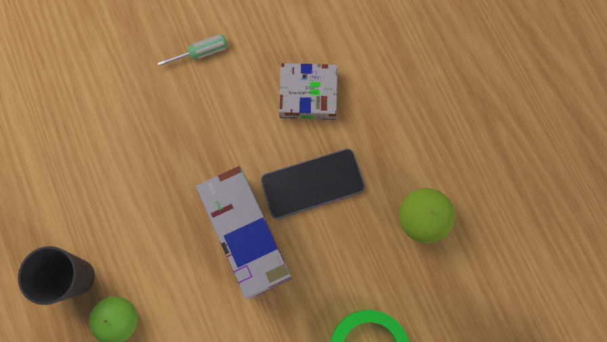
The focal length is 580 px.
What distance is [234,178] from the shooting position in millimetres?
753

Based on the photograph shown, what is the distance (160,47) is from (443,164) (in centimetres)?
46.4

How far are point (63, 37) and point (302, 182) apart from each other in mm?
434

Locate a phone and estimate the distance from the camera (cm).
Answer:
[312,183], 83.7 cm

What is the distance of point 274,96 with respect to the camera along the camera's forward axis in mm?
873

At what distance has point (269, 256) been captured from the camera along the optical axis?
2.404 ft

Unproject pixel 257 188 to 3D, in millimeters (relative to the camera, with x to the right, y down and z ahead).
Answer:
(-67, 26, 844)

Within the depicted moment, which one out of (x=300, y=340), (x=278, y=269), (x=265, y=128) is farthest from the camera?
(x=265, y=128)

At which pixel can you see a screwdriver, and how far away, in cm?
(202,49), 86.5 cm

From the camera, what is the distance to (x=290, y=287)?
81.6 centimetres

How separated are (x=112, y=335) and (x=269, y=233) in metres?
0.245

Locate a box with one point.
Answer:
[308,91]

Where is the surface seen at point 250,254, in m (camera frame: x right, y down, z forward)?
(-0.067, 0.105, 0.733)

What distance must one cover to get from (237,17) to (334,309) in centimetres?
46.2

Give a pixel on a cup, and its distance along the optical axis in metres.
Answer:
(53, 275), 0.800 metres

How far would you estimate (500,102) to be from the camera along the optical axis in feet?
2.854

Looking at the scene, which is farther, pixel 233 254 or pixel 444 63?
pixel 444 63

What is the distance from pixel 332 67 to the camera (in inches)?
33.48

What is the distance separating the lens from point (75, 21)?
0.899 m

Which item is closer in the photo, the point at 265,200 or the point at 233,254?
the point at 233,254

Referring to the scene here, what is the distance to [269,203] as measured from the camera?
83.2 centimetres
